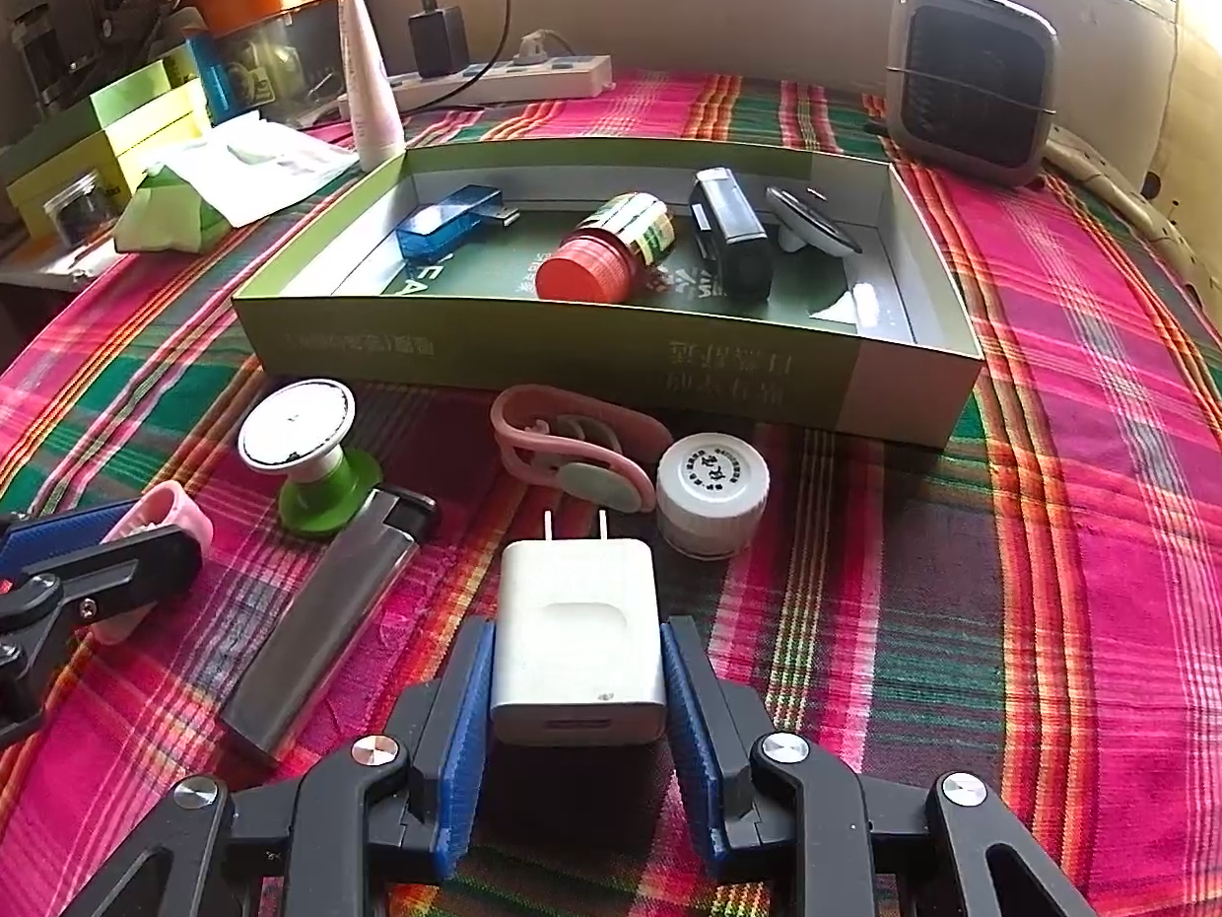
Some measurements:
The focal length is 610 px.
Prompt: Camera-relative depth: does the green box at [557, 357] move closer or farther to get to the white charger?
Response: Closer.

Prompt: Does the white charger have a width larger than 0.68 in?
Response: Yes.

